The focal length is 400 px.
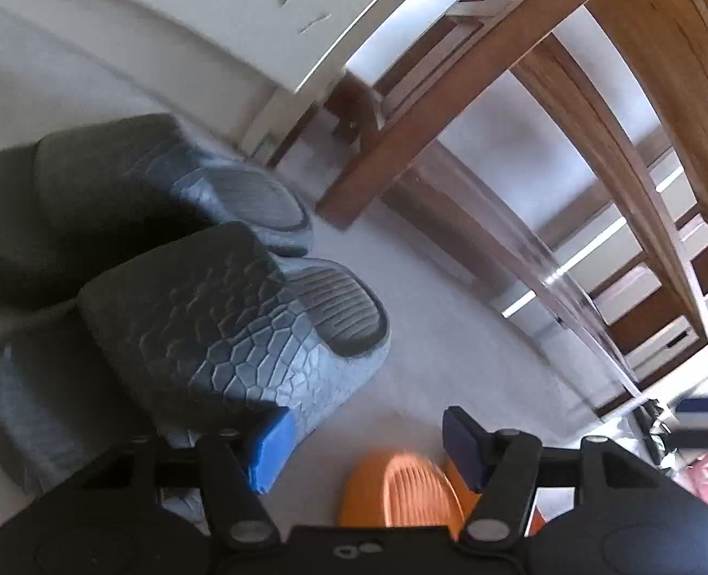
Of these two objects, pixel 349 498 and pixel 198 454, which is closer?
pixel 198 454

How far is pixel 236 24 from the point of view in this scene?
11.24 inches

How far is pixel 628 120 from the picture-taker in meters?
0.611

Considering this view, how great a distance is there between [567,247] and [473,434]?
0.829 meters

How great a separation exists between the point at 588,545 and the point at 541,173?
0.801 m

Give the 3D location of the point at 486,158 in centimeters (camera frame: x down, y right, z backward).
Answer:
(-25.0, 24.9, -71.6)

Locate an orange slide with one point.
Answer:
(398, 490)

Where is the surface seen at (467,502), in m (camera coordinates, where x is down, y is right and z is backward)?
(0.123, 0.065, -0.202)

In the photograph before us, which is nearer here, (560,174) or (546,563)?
(546,563)

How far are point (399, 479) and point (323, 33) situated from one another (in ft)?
1.103

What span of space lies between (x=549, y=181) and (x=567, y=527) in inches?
31.89

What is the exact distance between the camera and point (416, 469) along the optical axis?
194mm

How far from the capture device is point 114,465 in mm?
73

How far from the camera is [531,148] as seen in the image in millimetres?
693

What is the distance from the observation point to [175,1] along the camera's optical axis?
0.269 m

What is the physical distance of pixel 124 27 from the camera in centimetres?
26.7

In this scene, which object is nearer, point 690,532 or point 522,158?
point 690,532

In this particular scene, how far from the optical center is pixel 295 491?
148mm
